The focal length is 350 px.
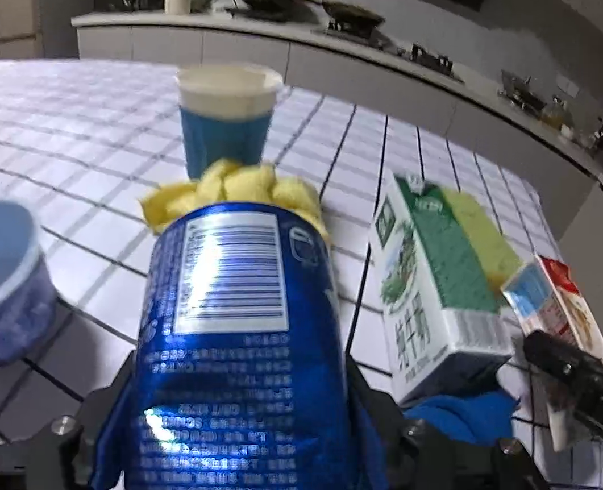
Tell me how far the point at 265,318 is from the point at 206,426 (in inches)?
1.22

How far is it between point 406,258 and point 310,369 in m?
0.11

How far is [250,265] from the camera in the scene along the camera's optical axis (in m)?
0.09

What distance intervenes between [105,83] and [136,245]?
0.35 m

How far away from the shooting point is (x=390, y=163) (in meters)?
0.35

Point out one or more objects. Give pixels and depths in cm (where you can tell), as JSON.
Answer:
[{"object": "dented blue aluminium drink can", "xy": [243, 382], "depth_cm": 7.7}, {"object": "tall blue paper cup", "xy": [229, 121], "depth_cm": 20.2}, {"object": "bunched yellow cloth", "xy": [237, 192]}]

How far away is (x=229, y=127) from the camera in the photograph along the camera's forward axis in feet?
0.67

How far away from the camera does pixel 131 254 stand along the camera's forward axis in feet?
0.61

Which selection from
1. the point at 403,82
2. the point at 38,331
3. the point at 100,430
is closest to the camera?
the point at 100,430

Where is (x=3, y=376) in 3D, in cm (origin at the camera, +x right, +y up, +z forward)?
(-13.9, -6.2, 11.1)

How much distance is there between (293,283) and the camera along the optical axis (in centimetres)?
9.5

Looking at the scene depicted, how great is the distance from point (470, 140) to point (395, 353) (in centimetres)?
153.0

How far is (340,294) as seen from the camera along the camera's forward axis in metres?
0.20

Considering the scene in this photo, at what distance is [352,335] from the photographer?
182mm

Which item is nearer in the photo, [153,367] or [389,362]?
[153,367]

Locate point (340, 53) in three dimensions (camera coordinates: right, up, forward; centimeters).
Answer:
(19.8, 82.1, 134.1)

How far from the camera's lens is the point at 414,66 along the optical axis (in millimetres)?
1284

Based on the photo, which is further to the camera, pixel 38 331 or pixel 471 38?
pixel 471 38
